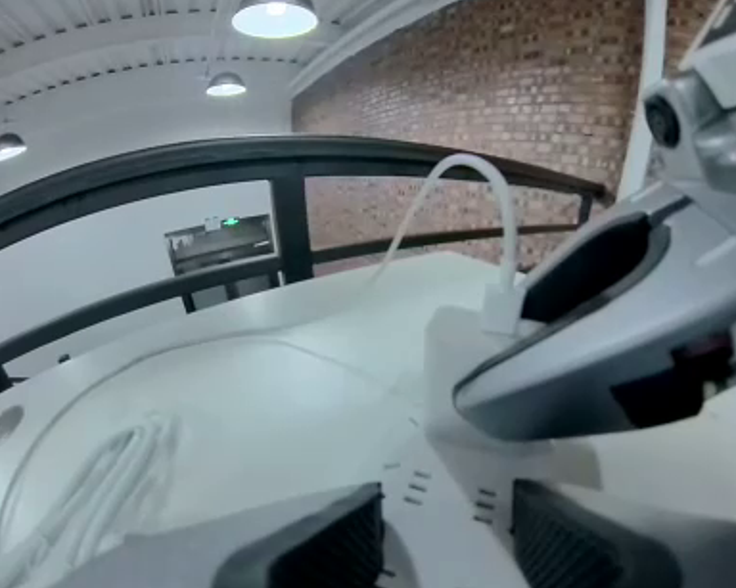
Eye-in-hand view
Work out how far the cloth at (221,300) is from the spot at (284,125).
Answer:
I'd need a view that shows the cloth, and this one doesn't.
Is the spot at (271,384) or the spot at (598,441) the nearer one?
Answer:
The spot at (598,441), it seems.
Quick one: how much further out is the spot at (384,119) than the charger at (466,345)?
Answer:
Something like 2.6 m.
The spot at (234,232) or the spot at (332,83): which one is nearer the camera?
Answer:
The spot at (332,83) is nearer the lens.
